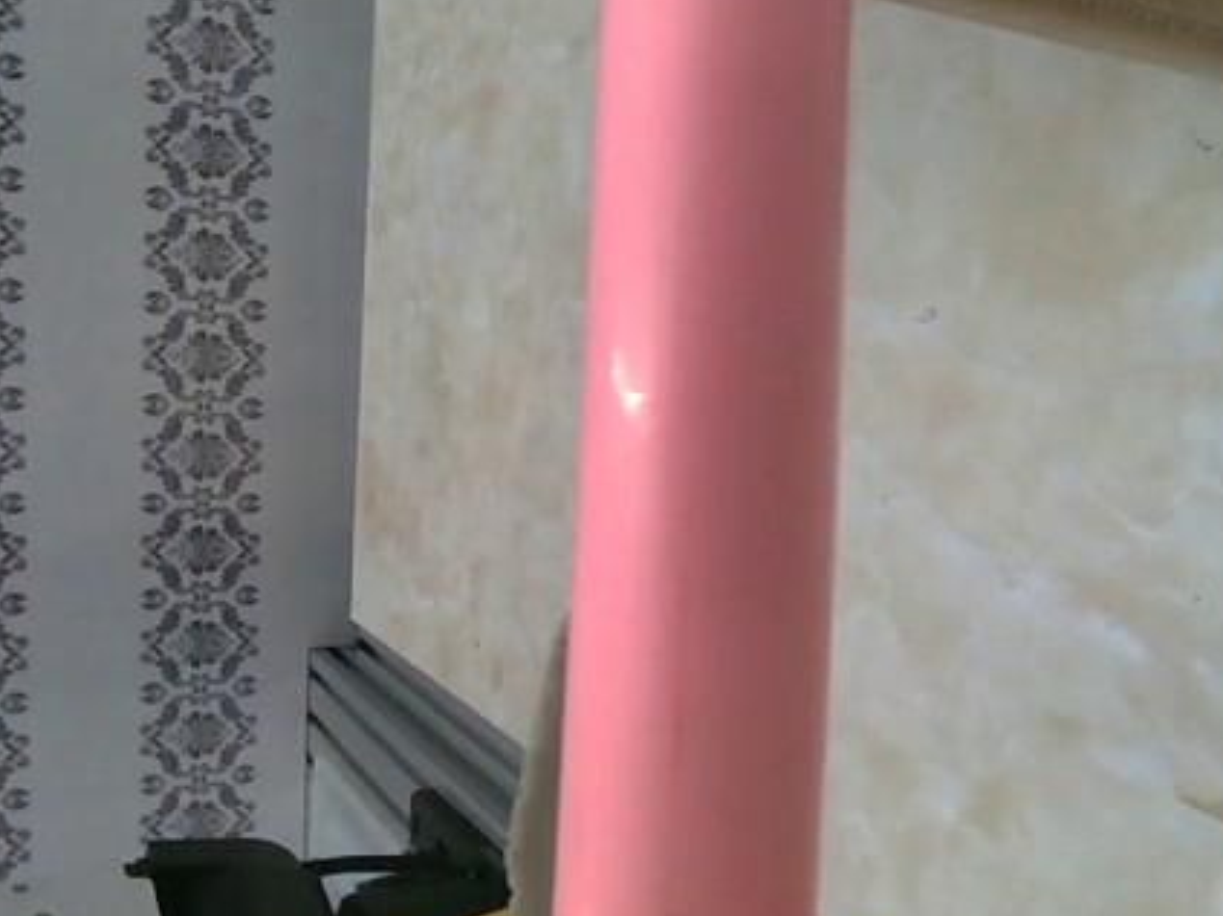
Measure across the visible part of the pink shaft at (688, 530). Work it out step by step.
Physical size ≈ 1.3 cm
Opposite edges: (579, 525), (830, 538)
Size in pixels = √((830 - 579)² + (538 - 525)²) = 251 px
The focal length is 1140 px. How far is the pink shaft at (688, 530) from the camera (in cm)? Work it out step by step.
Distance from the camera = focal length × physical size / size in pixels = 1140 × 1.3 / 251 = 5.9 cm
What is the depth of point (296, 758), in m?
0.756
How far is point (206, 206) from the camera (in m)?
0.669
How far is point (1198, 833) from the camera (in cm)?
21.4
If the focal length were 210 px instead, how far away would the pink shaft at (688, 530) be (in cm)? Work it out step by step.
Distance from the camera = focal length × physical size / size in pixels = 210 × 1.3 / 251 = 1.1 cm
